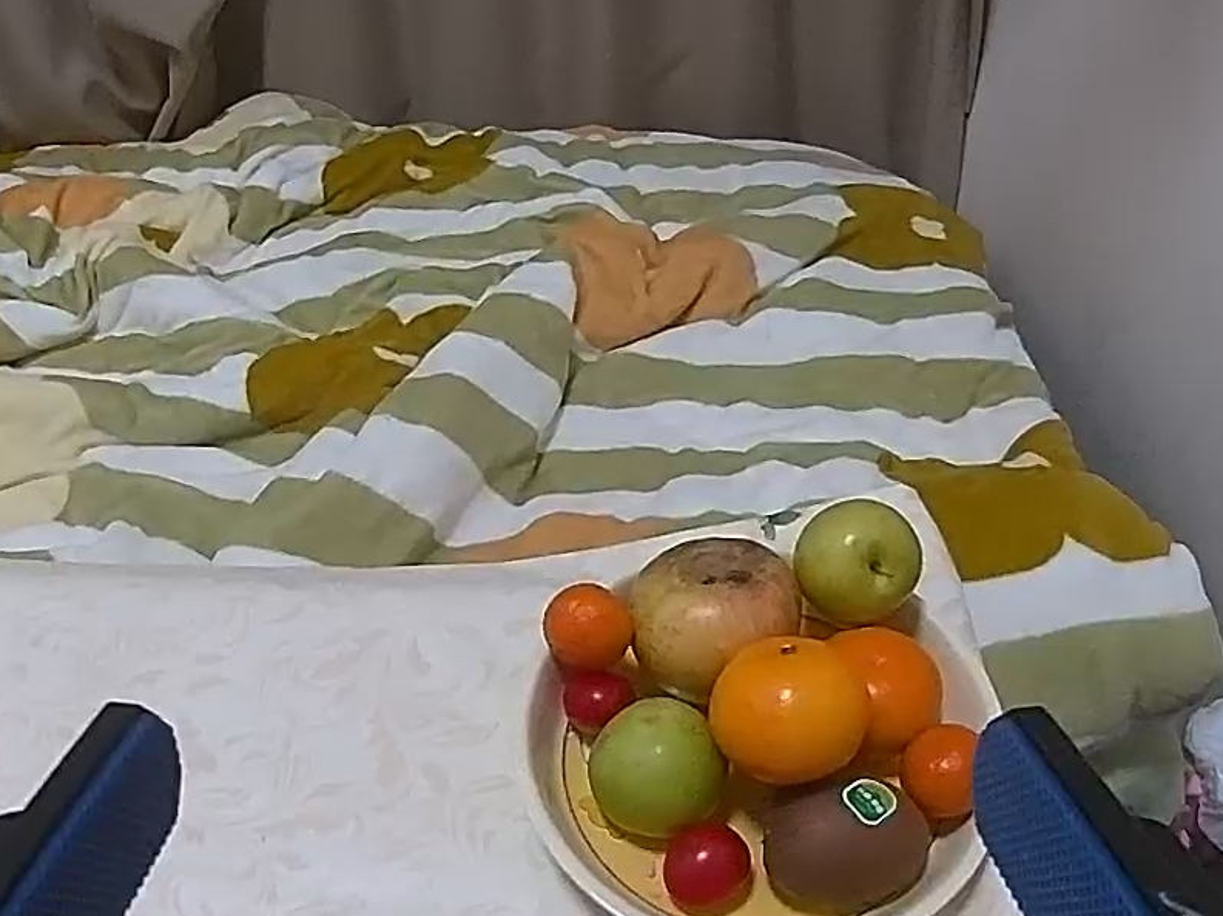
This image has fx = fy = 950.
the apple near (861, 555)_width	52 mm.
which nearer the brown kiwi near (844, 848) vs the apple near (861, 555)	The brown kiwi.
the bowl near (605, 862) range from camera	339 mm.
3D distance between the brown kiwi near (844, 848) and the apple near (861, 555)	120 mm.
